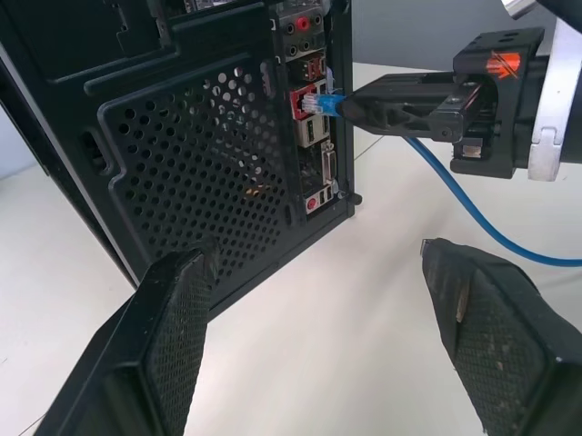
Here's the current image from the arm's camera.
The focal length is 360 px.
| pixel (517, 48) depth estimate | 0.138 m. |
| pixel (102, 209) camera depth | 0.169 m. |
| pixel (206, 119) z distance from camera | 0.189 m. |
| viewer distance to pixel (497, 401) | 0.067 m. |
